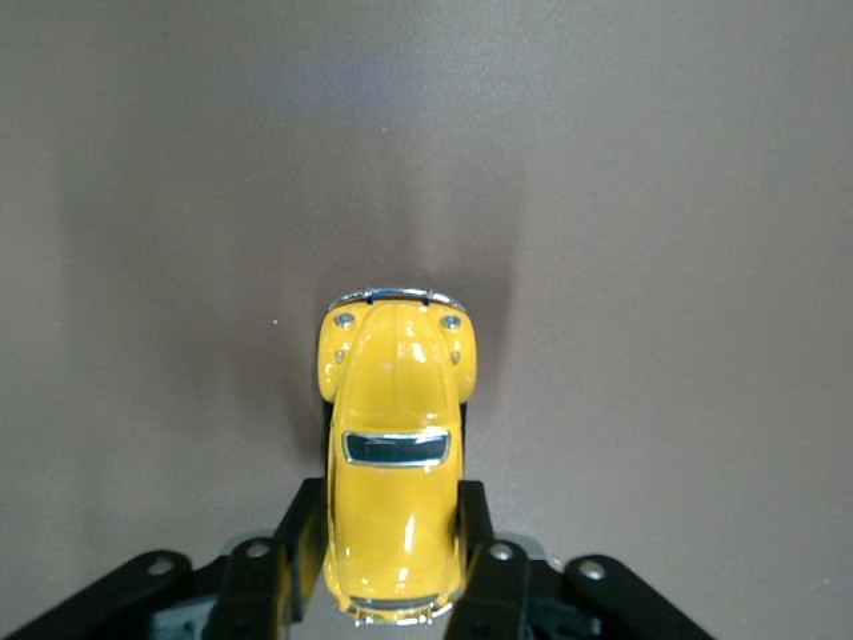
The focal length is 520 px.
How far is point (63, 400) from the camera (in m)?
0.158
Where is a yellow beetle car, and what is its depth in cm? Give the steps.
Position in the image: (397, 347)
Opposite edges: (328, 456), (463, 456)
Size in pixels = 463 − 328 = 135 px
Actual size ≈ 3.9 cm
Depth = focal length × actual size ÷ size in pixels = 520 × 3.9 ÷ 135 = 15.0 cm
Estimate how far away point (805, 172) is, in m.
0.167
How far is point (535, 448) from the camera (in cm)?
17.6
